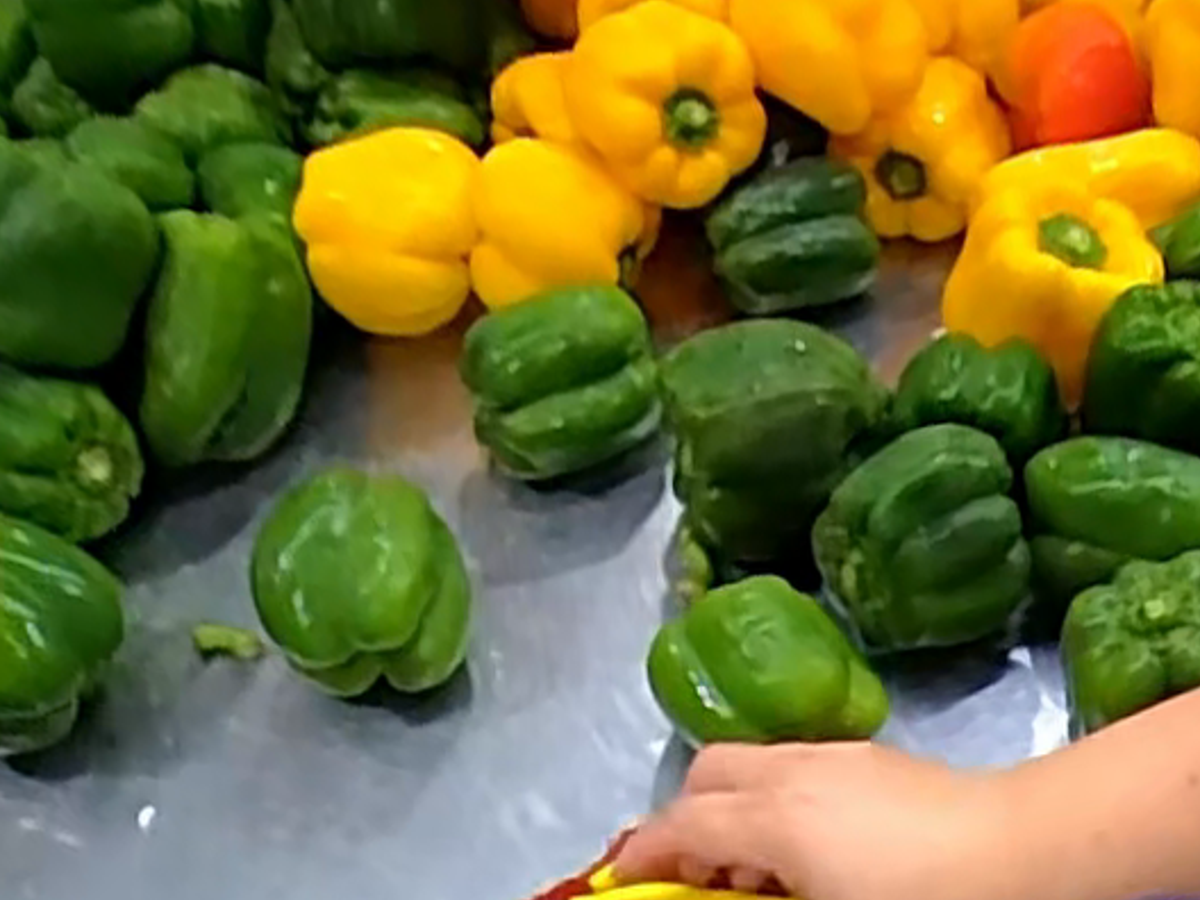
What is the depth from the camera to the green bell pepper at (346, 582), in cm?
65.1
